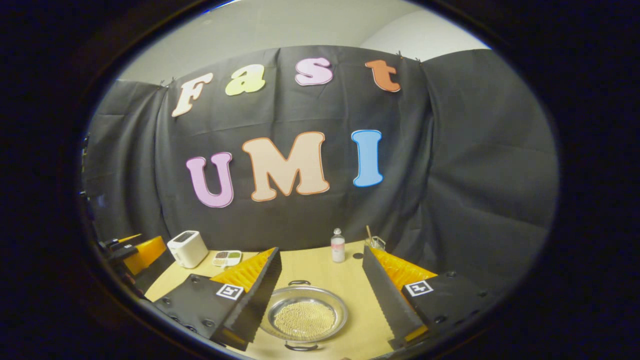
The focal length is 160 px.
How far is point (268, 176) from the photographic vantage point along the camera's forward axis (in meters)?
0.705

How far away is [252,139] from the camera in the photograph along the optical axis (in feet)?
2.167

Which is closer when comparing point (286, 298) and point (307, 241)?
point (286, 298)

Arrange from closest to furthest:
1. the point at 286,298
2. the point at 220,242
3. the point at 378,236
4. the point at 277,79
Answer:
the point at 286,298
the point at 277,79
the point at 220,242
the point at 378,236

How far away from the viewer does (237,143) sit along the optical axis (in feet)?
2.151

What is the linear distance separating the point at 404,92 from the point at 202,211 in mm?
1359

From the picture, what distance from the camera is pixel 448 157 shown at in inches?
24.04

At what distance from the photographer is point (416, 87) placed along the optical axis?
66.8cm

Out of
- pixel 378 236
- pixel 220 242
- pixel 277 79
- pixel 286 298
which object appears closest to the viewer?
pixel 286 298

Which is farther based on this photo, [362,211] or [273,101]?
[362,211]

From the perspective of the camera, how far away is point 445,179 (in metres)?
0.648

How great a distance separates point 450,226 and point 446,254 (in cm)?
20.0

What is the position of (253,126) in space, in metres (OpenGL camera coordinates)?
(-0.304, 0.299, -0.652)

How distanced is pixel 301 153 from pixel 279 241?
0.513 metres

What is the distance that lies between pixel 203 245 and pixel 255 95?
0.925 metres

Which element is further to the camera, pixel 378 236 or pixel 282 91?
pixel 378 236

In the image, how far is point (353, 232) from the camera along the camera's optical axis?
32.15 inches

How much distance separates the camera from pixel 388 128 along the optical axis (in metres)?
0.741

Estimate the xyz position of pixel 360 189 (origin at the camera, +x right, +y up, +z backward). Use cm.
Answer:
(20.4, -2.8, -78.8)

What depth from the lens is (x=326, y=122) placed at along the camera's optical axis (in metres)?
0.691

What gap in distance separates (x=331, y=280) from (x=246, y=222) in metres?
0.503

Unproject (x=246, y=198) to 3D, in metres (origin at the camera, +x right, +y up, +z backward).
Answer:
(-0.350, -0.078, -0.705)

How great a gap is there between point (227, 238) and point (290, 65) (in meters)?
1.087
